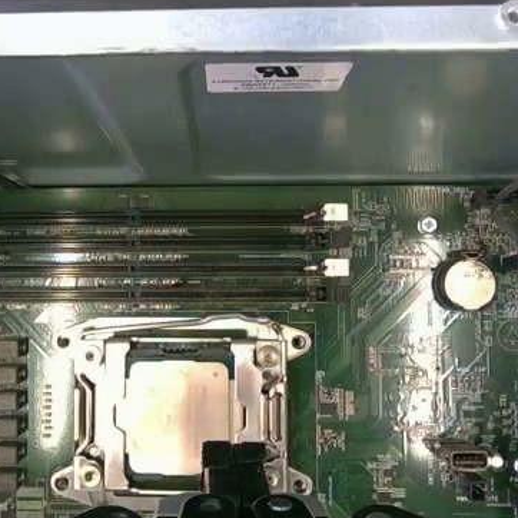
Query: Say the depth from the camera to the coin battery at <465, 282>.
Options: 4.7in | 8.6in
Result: 8.6in
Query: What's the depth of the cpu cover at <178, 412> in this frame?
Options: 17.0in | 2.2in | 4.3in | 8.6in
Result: 8.6in
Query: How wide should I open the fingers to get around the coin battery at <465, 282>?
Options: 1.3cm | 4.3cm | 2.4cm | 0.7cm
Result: 2.4cm
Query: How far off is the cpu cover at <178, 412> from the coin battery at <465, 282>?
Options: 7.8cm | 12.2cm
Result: 12.2cm
